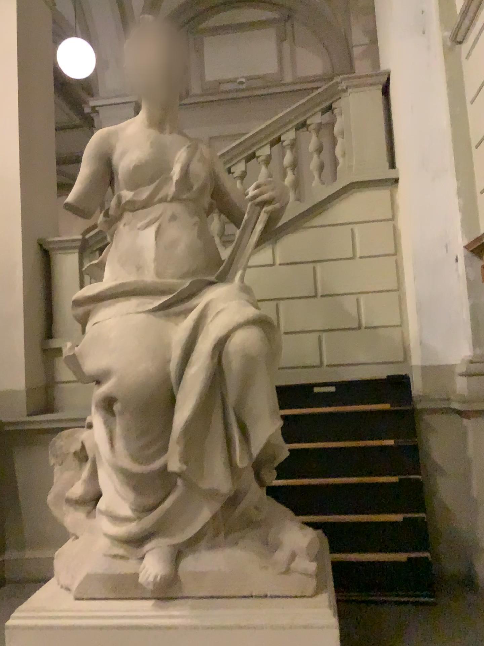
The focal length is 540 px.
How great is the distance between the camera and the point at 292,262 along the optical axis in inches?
181

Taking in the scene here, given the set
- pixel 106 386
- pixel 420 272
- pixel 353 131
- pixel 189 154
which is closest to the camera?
pixel 106 386

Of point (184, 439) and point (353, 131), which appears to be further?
point (353, 131)

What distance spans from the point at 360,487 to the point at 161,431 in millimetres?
1977

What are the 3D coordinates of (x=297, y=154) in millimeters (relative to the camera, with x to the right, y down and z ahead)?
(507, -1451, 4820)

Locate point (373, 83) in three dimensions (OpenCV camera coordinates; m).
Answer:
(1.15, -2.01, 4.66)

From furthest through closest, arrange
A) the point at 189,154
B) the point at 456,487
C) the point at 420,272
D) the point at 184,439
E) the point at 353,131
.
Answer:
1. the point at 353,131
2. the point at 420,272
3. the point at 456,487
4. the point at 189,154
5. the point at 184,439

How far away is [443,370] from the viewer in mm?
4090

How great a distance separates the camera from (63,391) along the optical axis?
4.78 metres

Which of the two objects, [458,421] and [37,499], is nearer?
[458,421]

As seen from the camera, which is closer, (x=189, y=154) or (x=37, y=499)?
(x=189, y=154)

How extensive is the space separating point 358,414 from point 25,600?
242cm

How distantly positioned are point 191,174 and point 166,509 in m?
1.86

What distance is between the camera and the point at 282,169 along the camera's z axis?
191 inches

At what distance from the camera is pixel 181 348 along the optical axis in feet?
8.29

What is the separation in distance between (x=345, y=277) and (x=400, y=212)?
688 millimetres

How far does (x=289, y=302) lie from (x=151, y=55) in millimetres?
2237

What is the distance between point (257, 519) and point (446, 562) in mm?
1921

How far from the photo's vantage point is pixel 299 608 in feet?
8.28

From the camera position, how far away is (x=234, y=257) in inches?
115

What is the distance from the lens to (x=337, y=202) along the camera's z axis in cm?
463

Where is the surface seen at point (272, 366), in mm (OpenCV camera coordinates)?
(175, 278, 3000)

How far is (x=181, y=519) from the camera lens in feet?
8.53
